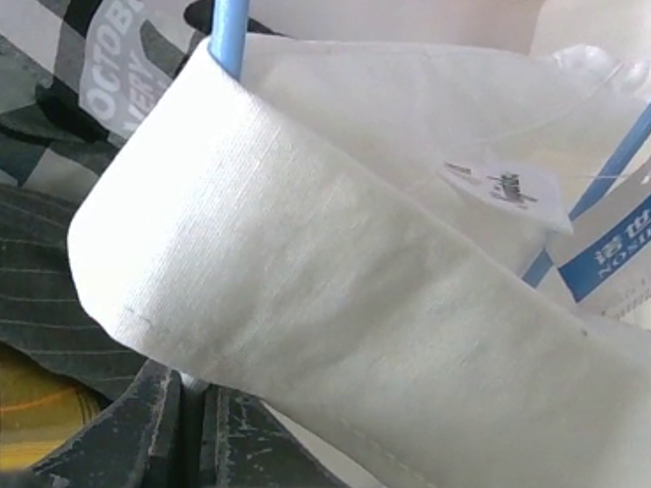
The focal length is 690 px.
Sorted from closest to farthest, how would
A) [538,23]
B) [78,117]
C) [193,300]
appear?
1. [193,300]
2. [78,117]
3. [538,23]

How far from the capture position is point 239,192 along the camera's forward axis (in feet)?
0.35

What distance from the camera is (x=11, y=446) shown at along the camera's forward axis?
0.943 ft

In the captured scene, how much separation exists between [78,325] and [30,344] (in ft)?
0.09

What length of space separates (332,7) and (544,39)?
0.648ft

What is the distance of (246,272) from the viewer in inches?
4.28

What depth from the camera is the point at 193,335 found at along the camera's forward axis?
11.3cm

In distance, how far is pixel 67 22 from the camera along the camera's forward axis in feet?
1.03

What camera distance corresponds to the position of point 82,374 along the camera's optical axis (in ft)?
0.91

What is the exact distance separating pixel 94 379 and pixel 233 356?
0.19 metres

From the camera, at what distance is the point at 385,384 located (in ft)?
0.38

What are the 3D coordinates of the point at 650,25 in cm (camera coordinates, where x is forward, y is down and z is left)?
(48.7, -14.3, -21.0)

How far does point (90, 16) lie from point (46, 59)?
0.05 m

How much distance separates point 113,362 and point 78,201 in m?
0.09

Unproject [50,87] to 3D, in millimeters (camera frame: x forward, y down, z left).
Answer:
(295, -70, 121)

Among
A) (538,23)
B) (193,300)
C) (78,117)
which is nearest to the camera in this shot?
(193,300)

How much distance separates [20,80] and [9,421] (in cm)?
15.6

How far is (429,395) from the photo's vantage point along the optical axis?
0.12m

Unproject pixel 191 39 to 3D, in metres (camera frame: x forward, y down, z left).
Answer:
(0.381, -0.113, 0.075)

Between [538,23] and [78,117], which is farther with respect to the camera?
[538,23]

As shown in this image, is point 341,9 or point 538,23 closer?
point 538,23

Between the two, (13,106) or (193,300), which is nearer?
(193,300)

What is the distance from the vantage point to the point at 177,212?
110 mm
